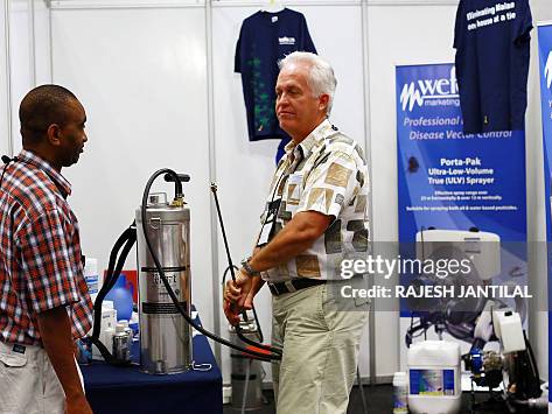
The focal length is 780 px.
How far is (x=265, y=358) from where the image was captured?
9.85 feet

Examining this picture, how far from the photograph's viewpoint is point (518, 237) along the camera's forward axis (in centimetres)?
516

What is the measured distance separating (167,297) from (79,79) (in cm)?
303

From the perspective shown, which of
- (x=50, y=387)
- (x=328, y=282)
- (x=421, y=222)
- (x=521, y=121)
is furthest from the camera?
(x=421, y=222)

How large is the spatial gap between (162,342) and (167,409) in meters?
0.22

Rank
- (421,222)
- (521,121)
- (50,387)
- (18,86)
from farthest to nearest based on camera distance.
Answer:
(421,222)
(521,121)
(18,86)
(50,387)

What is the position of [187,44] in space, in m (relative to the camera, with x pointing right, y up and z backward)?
(-0.60, 1.09, -5.21)

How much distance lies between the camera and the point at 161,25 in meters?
5.19

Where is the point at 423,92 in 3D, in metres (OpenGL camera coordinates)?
(0.97, 0.75, -5.12)

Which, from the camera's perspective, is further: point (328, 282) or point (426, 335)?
point (426, 335)

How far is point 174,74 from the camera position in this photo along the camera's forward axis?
205 inches

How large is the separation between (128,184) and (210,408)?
2.94 metres

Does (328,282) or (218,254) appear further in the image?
(218,254)

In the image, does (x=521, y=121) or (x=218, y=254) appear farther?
(x=218, y=254)

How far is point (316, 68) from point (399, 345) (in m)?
3.19

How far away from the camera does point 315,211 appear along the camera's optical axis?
2.28m

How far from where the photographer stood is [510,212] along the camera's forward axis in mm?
5121

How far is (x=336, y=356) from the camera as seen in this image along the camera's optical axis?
7.76 feet

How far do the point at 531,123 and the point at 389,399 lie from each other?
82.8 inches

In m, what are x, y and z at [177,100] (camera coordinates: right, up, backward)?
(-0.66, 0.72, -5.22)

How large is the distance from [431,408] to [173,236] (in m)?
2.58

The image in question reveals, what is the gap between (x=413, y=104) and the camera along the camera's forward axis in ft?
16.9

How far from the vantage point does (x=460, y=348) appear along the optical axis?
15.4 feet
